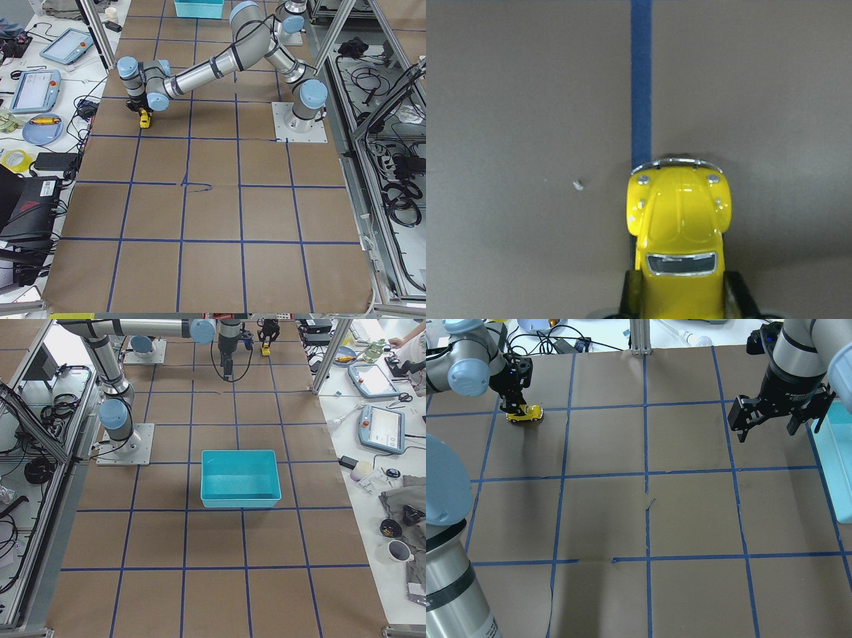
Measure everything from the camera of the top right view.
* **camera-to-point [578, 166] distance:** 18 centimetres
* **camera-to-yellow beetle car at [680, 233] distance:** 15 centimetres
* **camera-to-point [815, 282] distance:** 18 centimetres
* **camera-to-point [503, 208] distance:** 18 centimetres
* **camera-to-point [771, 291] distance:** 18 centimetres
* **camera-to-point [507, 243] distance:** 19 centimetres
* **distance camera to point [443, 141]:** 18 centimetres
